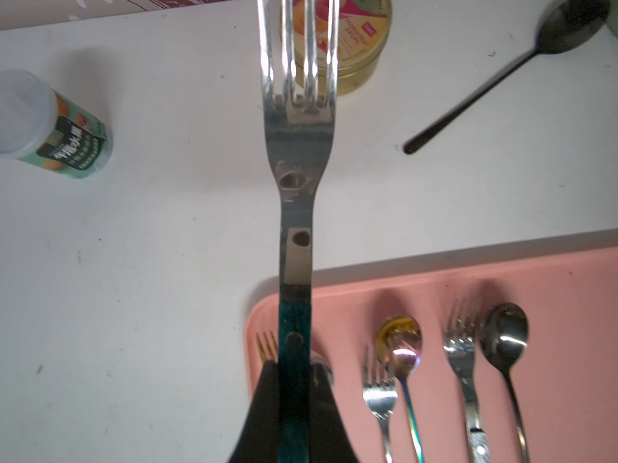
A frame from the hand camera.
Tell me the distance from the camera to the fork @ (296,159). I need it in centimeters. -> about 10.5 centimeters
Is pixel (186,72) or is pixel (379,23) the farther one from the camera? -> pixel (186,72)
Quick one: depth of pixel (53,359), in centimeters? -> about 24.0 centimeters
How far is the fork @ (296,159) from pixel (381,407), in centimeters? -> about 21.6 centimeters
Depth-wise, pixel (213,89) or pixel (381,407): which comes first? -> pixel (381,407)
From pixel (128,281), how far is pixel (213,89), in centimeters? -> about 19.9 centimeters
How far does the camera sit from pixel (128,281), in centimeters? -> about 24.5 centimeters
